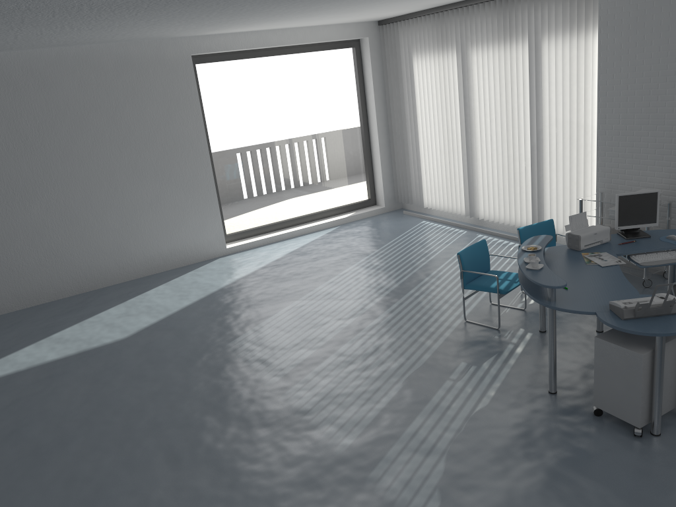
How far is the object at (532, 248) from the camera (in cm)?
489.6
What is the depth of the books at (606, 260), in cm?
485.3
